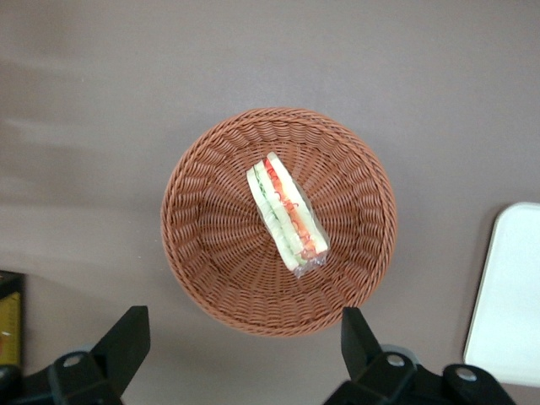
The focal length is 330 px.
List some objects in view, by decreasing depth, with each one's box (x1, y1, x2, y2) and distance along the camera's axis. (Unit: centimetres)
white tray: [464, 202, 540, 386], 47.7 cm
brown wicker basket: [161, 108, 397, 336], 45.8 cm
wrapped sandwich: [246, 152, 329, 278], 33.5 cm

